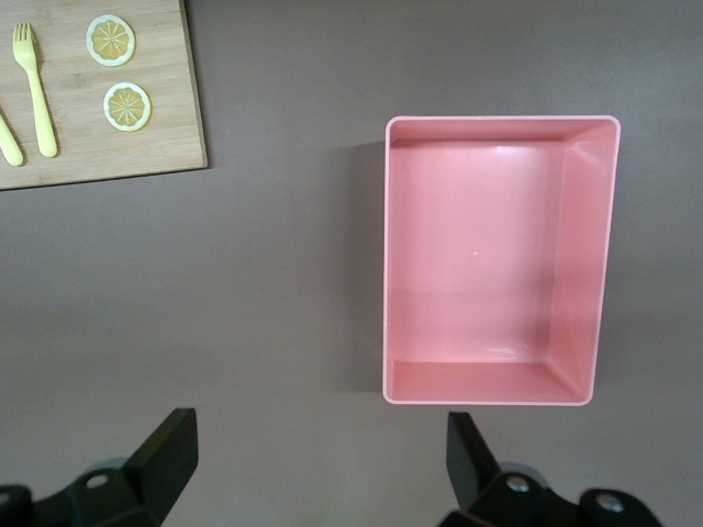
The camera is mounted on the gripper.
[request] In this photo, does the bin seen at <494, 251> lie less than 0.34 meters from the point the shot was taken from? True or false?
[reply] False
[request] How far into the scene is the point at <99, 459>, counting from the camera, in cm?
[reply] Around 63.0 centimeters.
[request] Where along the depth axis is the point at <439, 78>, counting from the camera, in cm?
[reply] About 52.1 centimeters from the camera.
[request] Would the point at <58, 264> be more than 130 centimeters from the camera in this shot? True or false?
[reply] False
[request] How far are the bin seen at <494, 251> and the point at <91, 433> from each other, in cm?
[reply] About 63.5 centimeters apart.
